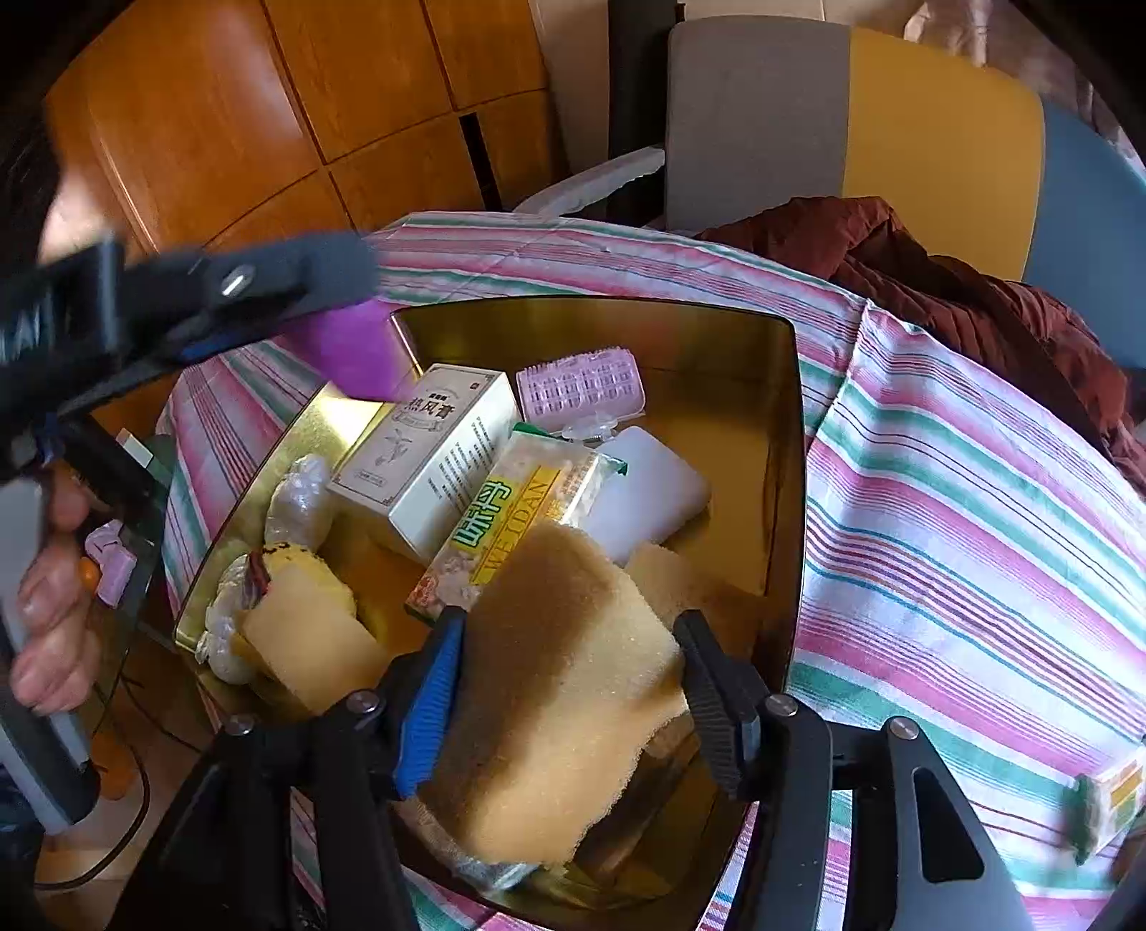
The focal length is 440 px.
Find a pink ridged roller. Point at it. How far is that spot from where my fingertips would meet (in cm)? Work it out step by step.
Where the fingertips would meet: at (574, 622), depth ≈ 12.9 cm
Pink ridged roller: at (579, 390), depth ≈ 22.1 cm
Forward = object depth - fingertip depth = 22.1 - 12.9 = 9.2 cm
Right of the fingertips ≈ 0.4 cm
Down from the fingertips ≈ -9.3 cm
Straight-line distance = √(forward² + right² + down²) = √(9.2² + 0.4² + (-9.3)²) = 13.1 cm
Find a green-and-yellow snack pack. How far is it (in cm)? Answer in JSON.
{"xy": [513, 517], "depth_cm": 17.2}
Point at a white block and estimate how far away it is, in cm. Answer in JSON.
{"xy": [650, 492], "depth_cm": 19.3}
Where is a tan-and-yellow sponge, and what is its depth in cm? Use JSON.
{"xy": [566, 672], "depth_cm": 8.5}
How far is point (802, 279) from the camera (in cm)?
30.9
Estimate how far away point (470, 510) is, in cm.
17.8
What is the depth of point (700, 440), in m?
0.228
